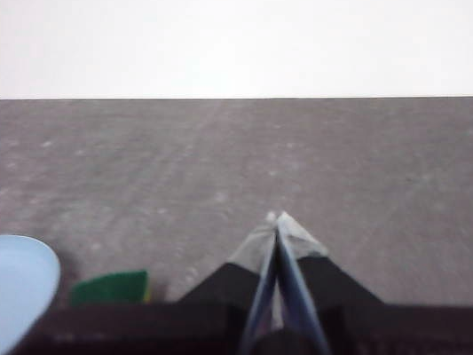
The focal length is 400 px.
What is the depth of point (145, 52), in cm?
79.4
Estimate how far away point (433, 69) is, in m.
0.741
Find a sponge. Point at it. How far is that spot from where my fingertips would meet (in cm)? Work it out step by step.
Where the fingertips would meet: pixel (277, 226), depth ≈ 13.4 cm
Sponge: pixel (110, 287), depth ≈ 36.3 cm
Forward = object depth − fingertip depth = 36.3 − 13.4 = 22.9 cm
Right of the fingertips ≈ -15.1 cm
Down from the fingertips ≈ 9.9 cm
Total distance = √(forward² + right² + down²) = √(22.9² + (-15.1)² + 9.9²) = 29.2 cm
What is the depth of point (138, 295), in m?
0.363
